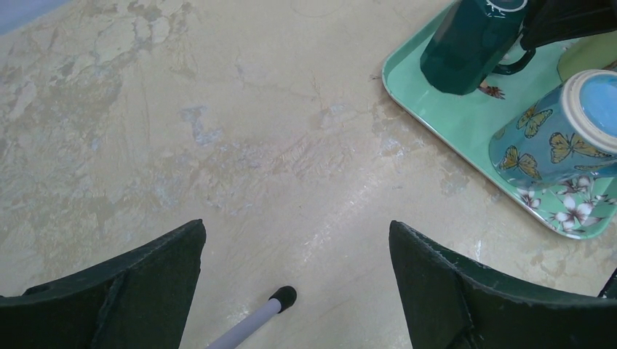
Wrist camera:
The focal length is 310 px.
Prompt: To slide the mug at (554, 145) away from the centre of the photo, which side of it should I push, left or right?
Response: Left.

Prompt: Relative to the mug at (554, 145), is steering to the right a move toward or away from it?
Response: Toward.

